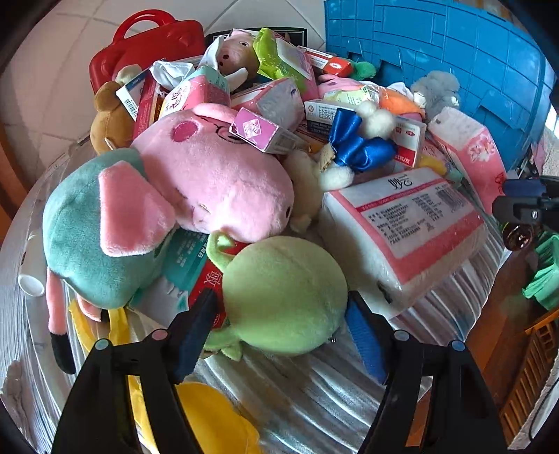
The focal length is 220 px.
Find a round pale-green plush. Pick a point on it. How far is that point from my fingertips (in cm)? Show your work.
Where the fingertips would meet: pixel (277, 292), depth ≈ 13.1 cm
Round pale-green plush: pixel (283, 297), depth ≈ 9.0 cm
Ahead = object depth - fingertip depth = 9.0 - 13.1 = -4.1 cm
Right of the fingertips ≈ 0.2 cm
Down from the fingertips ≈ -0.8 cm
Total distance = √(ahead² + right² + down²) = √((-4.1)² + 0.2² + (-0.8)²) = 4.2 cm
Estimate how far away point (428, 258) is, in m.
0.097
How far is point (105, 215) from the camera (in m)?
0.083
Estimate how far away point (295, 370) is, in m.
0.109
